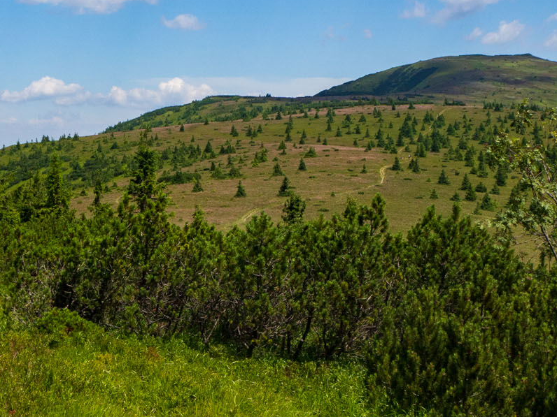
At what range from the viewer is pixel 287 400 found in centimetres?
882

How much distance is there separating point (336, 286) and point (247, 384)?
2.50 metres

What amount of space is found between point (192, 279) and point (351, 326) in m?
3.14

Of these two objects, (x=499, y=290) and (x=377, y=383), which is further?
(x=499, y=290)

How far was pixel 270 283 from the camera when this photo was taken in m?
11.4

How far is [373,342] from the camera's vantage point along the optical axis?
10.6 meters

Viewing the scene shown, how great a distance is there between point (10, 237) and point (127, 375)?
11.8 meters

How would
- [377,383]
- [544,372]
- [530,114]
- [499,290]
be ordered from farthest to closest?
1. [530,114]
2. [499,290]
3. [377,383]
4. [544,372]

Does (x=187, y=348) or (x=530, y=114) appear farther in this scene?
(x=530, y=114)

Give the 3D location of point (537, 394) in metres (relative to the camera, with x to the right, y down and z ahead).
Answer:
(3.13, 2.31, 7.59)

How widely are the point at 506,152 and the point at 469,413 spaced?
982 centimetres

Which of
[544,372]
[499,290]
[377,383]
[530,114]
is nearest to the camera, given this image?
[544,372]

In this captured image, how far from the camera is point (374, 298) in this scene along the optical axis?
442 inches

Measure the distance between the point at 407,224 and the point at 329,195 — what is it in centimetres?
1567

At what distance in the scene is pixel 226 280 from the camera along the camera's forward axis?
11.6 m

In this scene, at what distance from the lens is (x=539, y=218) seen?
15327 mm

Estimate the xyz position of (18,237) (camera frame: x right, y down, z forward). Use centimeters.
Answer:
(-811, 93, 1844)

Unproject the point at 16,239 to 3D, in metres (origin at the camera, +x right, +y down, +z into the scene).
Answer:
(-7.66, 0.95, 17.27)

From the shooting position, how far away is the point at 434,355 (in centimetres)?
867

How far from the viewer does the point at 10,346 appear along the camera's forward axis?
9.42 meters

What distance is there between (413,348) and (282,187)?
66.1 metres

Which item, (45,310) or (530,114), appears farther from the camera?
(530,114)

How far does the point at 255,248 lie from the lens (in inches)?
466
